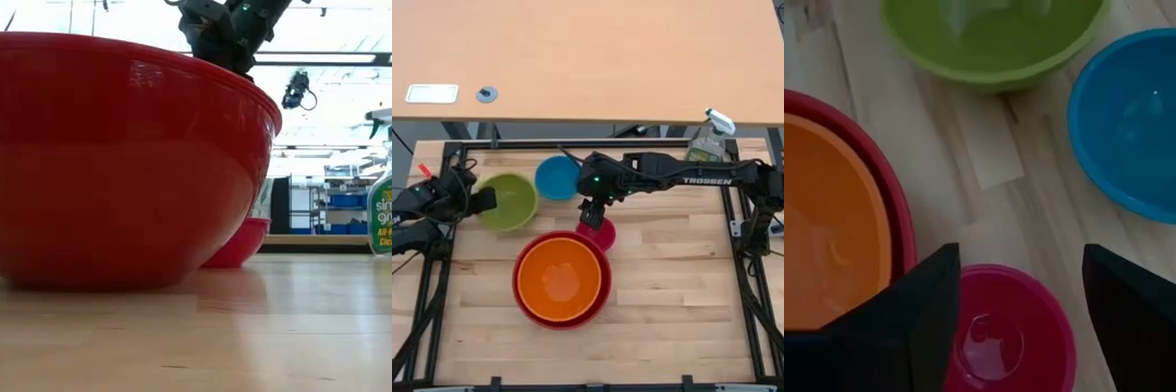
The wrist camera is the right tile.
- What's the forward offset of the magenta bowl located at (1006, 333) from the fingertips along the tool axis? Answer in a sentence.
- The magenta bowl located at (1006, 333) lies ahead of the gripper tips, along the gripper axis, by 124 millimetres.
